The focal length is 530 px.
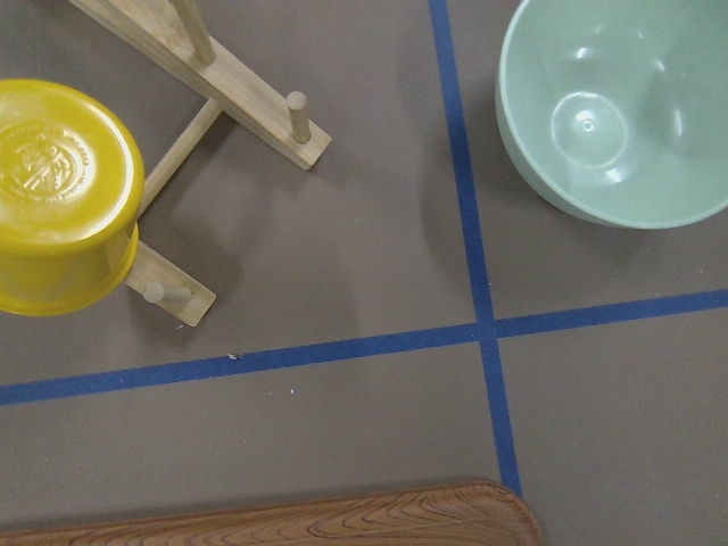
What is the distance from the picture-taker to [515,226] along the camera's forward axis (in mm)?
287

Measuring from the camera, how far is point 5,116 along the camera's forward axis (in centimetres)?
17.2

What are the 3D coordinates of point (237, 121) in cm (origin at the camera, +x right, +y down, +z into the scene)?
(-6.7, -8.1, 27.7)

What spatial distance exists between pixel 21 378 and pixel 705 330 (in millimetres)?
364

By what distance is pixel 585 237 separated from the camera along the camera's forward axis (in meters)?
0.290

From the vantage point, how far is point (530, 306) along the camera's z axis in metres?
0.285

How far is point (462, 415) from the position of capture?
0.278m

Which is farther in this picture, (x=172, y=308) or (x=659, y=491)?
(x=659, y=491)

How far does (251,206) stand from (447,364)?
5.25 inches

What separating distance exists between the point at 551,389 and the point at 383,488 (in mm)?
103

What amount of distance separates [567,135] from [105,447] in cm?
28.8

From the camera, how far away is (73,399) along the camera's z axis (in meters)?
0.267

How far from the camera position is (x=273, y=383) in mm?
273

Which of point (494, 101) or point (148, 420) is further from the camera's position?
point (494, 101)

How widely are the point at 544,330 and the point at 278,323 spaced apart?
14.2 cm

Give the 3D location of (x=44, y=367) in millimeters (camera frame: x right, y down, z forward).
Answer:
(-162, 47, 268)

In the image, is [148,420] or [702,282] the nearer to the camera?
[148,420]

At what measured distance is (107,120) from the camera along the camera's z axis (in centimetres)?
18.7

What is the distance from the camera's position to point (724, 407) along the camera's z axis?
288mm

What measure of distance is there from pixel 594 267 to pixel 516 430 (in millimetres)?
98

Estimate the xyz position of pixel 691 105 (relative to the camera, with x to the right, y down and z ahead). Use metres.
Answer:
(0.164, -0.085, 0.264)
